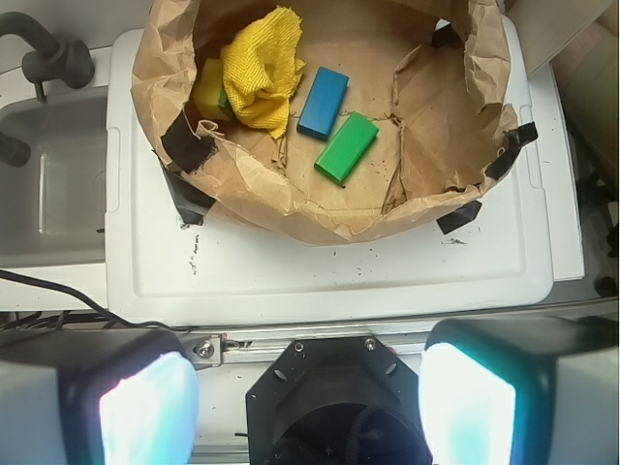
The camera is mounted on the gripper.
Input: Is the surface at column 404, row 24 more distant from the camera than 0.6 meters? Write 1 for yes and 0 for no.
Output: 0
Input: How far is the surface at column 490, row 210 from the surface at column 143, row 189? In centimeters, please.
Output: 31.5 centimeters
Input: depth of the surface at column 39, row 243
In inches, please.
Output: 13.4 inches
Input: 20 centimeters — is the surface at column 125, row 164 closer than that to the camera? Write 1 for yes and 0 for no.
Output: 0
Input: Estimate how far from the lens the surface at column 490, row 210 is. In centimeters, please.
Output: 27.9 centimeters
